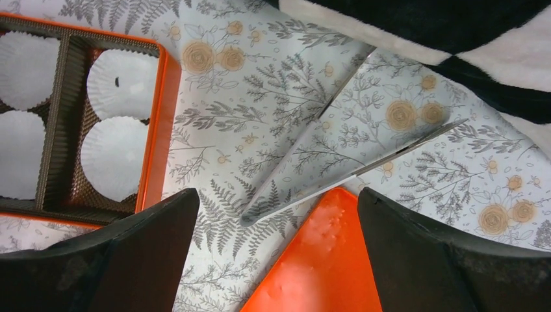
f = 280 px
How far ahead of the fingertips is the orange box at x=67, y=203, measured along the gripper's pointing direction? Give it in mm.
Still 85 mm.
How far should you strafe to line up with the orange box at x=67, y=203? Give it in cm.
My estimate is 24.2 cm left.
